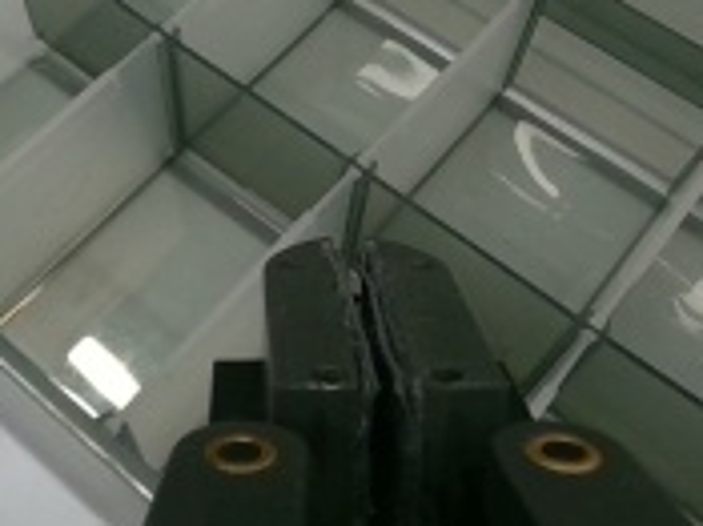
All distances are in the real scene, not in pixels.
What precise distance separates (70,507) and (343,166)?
0.273ft

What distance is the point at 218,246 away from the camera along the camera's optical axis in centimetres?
19.1

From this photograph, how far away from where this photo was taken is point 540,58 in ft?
0.73

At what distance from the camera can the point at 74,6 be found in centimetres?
18.2

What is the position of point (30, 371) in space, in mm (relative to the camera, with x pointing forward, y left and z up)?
(136, 52, -17)

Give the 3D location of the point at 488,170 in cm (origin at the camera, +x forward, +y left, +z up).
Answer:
(20.6, -3.1, 2.1)

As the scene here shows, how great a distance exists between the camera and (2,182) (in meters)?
0.15

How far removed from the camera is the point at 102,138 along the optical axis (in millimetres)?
169

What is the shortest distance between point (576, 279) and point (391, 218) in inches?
2.16

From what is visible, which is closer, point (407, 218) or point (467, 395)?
point (467, 395)

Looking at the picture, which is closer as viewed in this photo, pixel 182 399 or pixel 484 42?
pixel 182 399

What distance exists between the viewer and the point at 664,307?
19.5 cm

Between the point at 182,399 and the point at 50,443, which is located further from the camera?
the point at 50,443

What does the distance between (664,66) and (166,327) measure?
0.11 metres

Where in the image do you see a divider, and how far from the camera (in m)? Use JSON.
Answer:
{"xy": [363, 206], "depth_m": 0.164}

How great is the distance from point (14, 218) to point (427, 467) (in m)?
0.12

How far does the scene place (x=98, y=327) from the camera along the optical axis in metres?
0.18

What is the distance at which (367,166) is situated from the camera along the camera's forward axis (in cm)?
15.6
